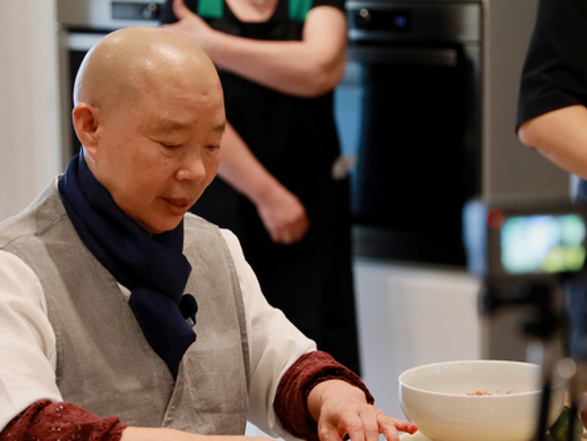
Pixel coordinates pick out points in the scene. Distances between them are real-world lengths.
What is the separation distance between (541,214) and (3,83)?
3.64 metres

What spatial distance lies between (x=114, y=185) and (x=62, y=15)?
8.45ft

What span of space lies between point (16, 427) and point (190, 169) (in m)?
0.38

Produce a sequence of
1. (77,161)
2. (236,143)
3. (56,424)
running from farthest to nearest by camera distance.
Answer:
1. (236,143)
2. (77,161)
3. (56,424)

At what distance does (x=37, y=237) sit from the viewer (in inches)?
65.6

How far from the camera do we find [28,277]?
1616mm

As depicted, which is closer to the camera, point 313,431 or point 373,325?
point 313,431

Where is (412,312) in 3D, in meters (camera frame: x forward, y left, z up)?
(3.67, -0.31, -0.24)

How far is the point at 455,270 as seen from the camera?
11.9ft

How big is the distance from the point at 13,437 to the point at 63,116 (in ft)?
9.41

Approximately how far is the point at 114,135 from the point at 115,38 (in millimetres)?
109

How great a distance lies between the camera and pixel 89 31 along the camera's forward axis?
4.13 metres

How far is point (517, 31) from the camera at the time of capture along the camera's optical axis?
3.64 metres

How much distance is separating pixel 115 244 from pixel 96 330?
0.34 ft

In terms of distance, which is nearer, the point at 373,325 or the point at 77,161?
the point at 77,161

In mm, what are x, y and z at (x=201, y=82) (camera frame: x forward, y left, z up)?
(1630, 105, 156)

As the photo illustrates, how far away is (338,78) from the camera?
131 inches

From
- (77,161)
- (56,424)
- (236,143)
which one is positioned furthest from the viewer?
(236,143)

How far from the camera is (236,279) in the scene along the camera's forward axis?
184 centimetres

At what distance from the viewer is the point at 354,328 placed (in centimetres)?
353

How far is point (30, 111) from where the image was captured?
14.0ft

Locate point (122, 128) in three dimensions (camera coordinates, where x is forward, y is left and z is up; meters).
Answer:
(1.63, 0.19, 0.10)

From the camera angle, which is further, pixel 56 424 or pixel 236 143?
pixel 236 143
